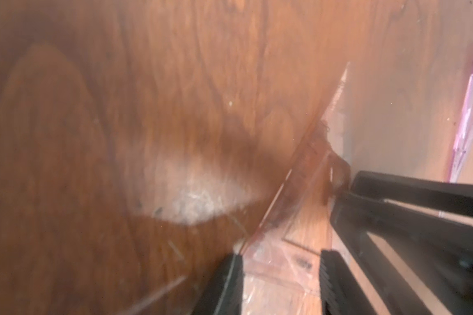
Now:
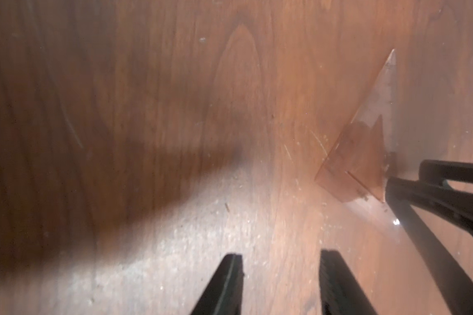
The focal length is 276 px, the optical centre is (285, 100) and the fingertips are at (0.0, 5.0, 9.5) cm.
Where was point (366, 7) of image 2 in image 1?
[305, 3]
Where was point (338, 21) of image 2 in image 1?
[259, 25]
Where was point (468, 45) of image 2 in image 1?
[430, 49]
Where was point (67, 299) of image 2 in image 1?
out of view
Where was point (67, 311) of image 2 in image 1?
out of view
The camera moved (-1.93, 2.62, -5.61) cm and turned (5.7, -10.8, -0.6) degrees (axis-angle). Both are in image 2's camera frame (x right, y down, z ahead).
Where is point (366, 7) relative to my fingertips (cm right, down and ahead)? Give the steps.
Match in image 1: (305, 3)
Lens distortion: small, but non-square pixels can throw off triangulation
Estimated depth ≈ 15.4 cm
Right of the camera ≈ 4.5 cm
Down from the camera ≈ -4.9 cm
From the fingertips = (right, down, depth) - fingertips = (4.5, -4.9, 15.4) - (0.0, 5.0, 9.5) = (4.5, -9.9, 5.9) cm
Between the fingers? no
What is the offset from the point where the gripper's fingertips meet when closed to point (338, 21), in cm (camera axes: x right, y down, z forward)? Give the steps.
Match in image 1: (259, 25)
Lens distortion: small
Without the rotation = (259, 25) rotated by (-5.7, 10.8, 0.6) degrees = (312, 54)
Disparity in y = 54 - 21 = 33 px
Pixels from centre = 54 - 100 = -46 px
Depth = (focal length · move down - pixels from centre · move ahead) / disparity = (276 · 2.62 - (-46) · (-5.61)) / 33 = (723.12 - 258.06) / 33 = 465.06 / 33 = 14.1 cm
Right of the camera ≈ 2.7 cm
Down from the camera ≈ -3.8 cm
From the fingertips = (right, down, depth) - fingertips = (2.7, -3.8, 14.1) - (0.0, 5.0, 9.5) = (2.7, -8.8, 4.6) cm
Between the fingers? no
